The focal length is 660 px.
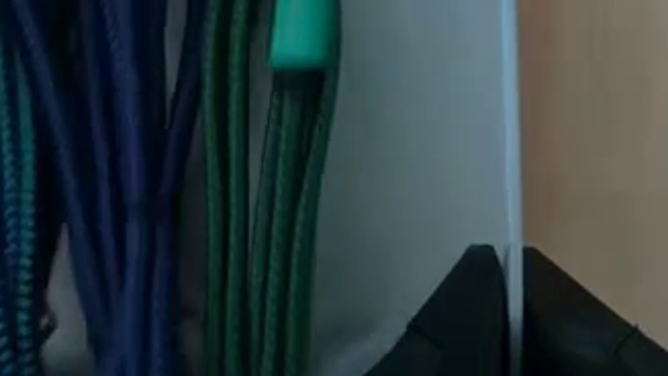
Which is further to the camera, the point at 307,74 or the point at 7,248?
the point at 7,248

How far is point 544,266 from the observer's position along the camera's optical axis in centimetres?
9.4

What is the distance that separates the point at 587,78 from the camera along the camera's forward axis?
0.15 m

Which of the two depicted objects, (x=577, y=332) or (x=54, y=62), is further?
(x=54, y=62)

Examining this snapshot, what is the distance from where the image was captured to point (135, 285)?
12.9 centimetres

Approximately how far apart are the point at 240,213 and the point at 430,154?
1.76 inches

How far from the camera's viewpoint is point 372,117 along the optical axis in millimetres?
149

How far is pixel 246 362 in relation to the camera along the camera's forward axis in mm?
129

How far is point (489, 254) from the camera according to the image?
100mm

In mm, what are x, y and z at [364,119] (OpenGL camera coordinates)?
(7, 15, -149)

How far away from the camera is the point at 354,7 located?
0.15m

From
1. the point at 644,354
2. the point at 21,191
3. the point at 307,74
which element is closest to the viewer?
the point at 644,354

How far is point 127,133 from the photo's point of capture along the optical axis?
131 millimetres

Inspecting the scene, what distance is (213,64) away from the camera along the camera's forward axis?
127mm

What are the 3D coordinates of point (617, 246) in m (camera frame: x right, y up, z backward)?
(0.070, -0.014, -0.154)

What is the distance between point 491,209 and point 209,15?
0.07 meters

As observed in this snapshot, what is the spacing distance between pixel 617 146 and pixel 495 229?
3.9cm

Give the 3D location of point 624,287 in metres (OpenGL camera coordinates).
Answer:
(0.071, -0.025, -0.154)

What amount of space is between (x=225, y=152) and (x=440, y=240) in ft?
0.17

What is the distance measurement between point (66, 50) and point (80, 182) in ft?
0.09

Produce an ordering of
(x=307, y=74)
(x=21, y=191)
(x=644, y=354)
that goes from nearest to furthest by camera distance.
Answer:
(x=644, y=354) < (x=307, y=74) < (x=21, y=191)

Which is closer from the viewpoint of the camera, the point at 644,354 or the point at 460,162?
the point at 644,354

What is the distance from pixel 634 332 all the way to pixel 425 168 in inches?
3.14
